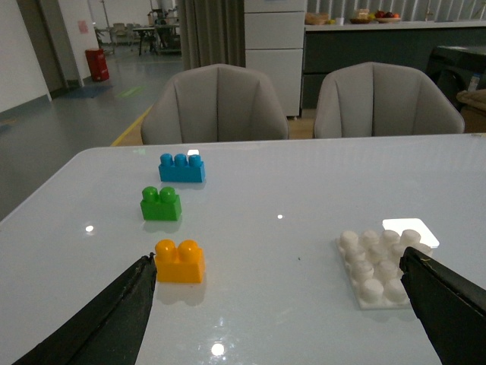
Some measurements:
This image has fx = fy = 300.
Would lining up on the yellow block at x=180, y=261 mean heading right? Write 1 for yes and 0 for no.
0
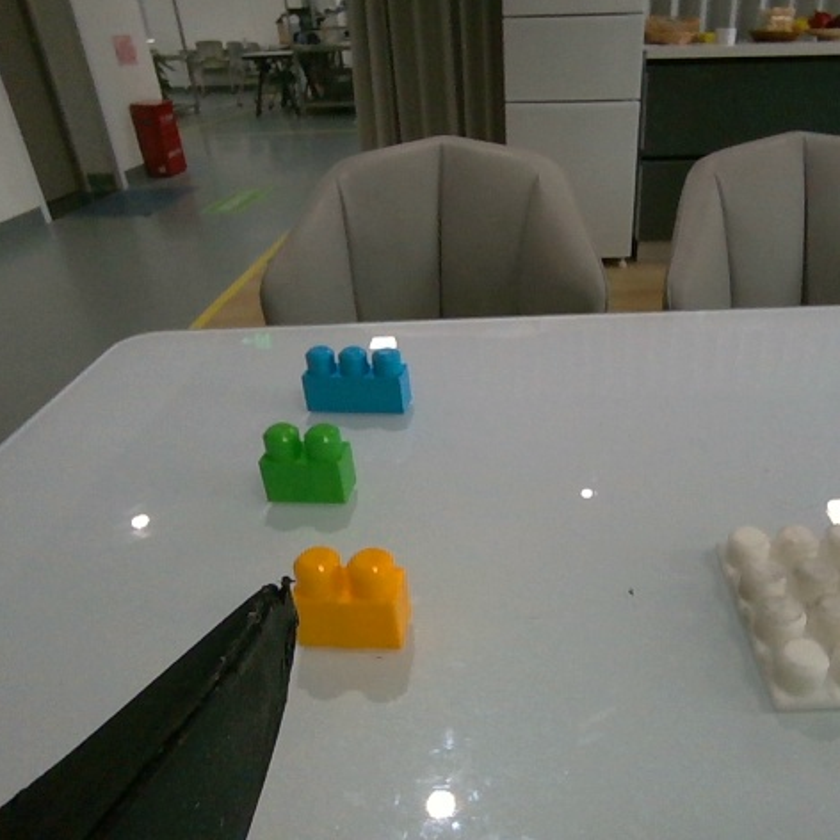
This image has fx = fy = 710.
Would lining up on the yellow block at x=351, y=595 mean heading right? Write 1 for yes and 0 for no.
0
